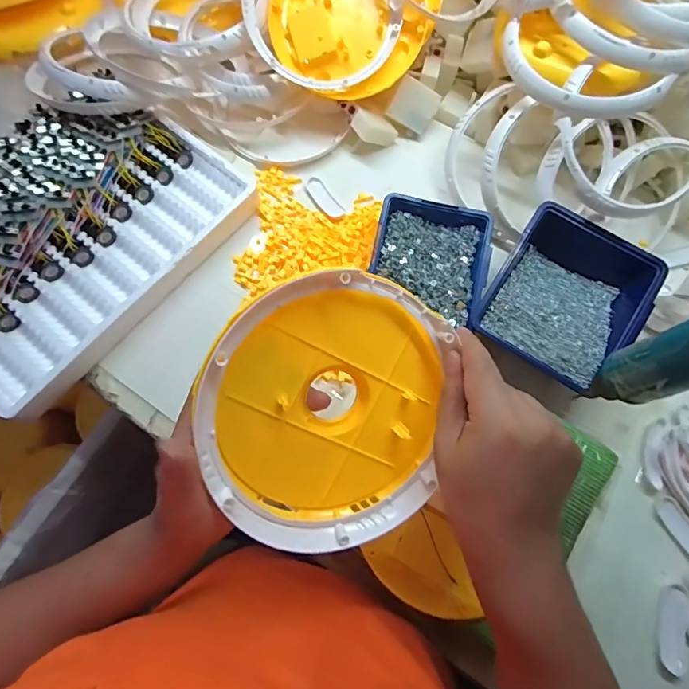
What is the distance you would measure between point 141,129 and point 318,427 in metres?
0.436

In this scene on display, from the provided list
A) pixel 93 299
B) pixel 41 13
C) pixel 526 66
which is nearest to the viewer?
pixel 526 66

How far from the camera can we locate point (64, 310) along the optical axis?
50.2cm

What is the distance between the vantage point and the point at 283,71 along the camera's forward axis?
51.7 centimetres

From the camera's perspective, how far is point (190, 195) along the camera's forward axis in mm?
540

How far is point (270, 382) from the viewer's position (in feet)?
0.990

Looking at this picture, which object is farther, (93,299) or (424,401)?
(93,299)

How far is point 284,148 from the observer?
564 millimetres

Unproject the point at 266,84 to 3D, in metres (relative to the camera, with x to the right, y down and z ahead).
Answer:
(-0.096, -0.324, 0.536)

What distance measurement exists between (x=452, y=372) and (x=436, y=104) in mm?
418

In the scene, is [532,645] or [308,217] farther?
[308,217]

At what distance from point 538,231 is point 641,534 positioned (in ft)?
1.105

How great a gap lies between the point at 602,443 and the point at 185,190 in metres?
0.549

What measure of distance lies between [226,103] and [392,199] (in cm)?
28.4

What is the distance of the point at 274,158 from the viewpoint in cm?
55.4

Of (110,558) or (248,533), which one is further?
(110,558)

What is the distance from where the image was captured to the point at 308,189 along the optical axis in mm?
550

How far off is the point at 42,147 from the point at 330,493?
1.644ft

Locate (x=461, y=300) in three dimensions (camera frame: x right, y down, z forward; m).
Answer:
(0.126, -0.048, 0.476)

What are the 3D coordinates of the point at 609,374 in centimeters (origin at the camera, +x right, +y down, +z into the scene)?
(16.9, 1.8, 28.5)

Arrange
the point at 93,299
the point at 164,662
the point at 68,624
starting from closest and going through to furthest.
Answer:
1. the point at 164,662
2. the point at 68,624
3. the point at 93,299

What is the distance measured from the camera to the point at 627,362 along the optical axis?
26.9 cm

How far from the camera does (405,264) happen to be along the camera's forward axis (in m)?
0.485
